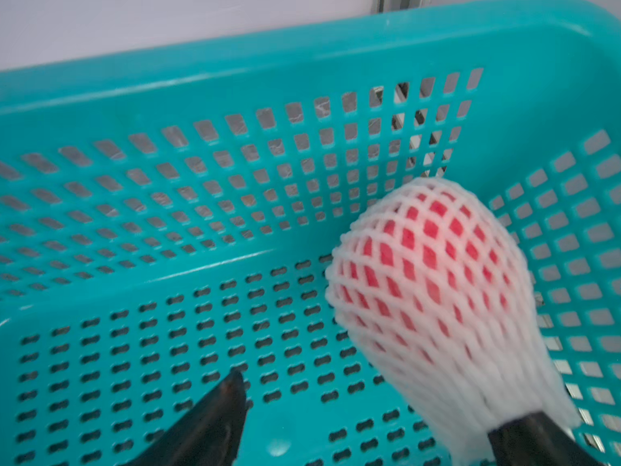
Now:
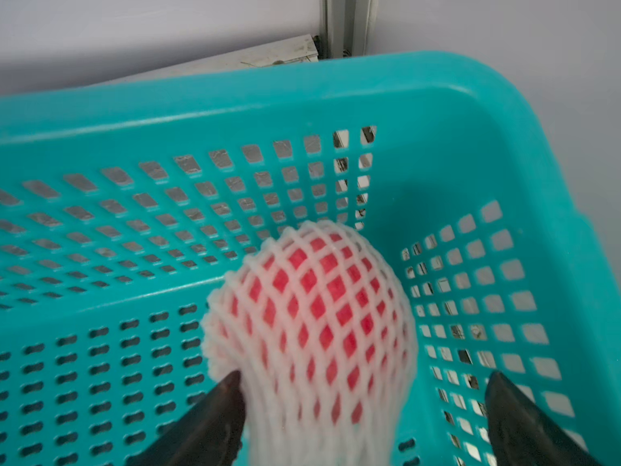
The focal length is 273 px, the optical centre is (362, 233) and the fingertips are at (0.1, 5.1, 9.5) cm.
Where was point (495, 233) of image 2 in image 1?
[601, 162]
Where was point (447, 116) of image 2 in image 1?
[552, 56]
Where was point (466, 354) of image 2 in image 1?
[563, 293]
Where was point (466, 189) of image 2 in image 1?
[567, 127]
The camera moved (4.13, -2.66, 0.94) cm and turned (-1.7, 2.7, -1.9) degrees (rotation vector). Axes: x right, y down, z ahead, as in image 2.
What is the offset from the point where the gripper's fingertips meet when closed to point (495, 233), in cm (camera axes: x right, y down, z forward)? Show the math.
Same point in image 1: (601, 162)
Lens distortion: small
Without the rotation = (601, 162) rotated by (1.7, -2.7, 1.9) degrees = (583, 164)
Parallax in x = 583 − 495 = 88 px
Pixels from centre = 583 − 362 = 221 px
Depth = (focal length × move right − pixels from centre × move ahead) ÷ parallax = (273 × 4.13 − 221 × 0.94) ÷ 88 = (1127.49 − 207.74) ÷ 88 = 919.75 ÷ 88 = 10.5 cm
Right of the camera = (x − centre x) × depth ÷ focal length = (495 − 362) × 10.5 ÷ 273 = 5.1 cm
Down from the camera = (y − centre y) × depth ÷ focal length = (233 − 233) × 10.5 ÷ 273 = 0.0 cm
Offset = (right, down, depth) − fingertips = (5.1, 0.0, 10.5) − (0.1, 5.1, 9.5) = (5.0, -5.1, 1.0) cm
Between the fingers? no
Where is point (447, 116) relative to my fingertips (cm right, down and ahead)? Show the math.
Same point in image 1: (552, 56)
Lens distortion: small
Without the rotation = (552, 56) rotated by (1.7, -2.7, 1.9) degrees = (543, 56)
Parallax in x = 543 − 447 = 96 px
Pixels from centre = 543 − 362 = 181 px
Depth = (focal length × move right − pixels from centre × move ahead) ÷ parallax = (273 × 4.13 − 181 × 0.94) ÷ 96 = (1127.49 − 170.14) ÷ 96 = 957.35 ÷ 96 = 10.0 cm
Right of the camera ≈ 3.1 cm
Down from the camera ≈ -4.0 cm
Offset = (right, down, depth) − fingertips = (3.1, -4.0, 10.0) − (0.1, 5.1, 9.5) = (3.0, -9.1, 0.5) cm
Between the fingers? no
